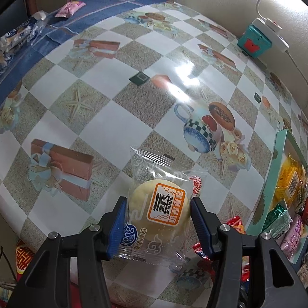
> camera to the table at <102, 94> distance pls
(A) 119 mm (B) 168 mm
B
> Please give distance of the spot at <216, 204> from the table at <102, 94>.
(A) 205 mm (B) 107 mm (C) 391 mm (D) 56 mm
A
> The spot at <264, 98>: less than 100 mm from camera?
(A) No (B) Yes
A
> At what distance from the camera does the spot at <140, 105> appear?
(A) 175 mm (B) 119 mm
A
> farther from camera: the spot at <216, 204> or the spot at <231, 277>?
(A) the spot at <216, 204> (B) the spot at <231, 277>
A
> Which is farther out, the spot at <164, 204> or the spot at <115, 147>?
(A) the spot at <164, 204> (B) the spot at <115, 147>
B
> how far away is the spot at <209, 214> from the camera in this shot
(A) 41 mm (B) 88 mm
B
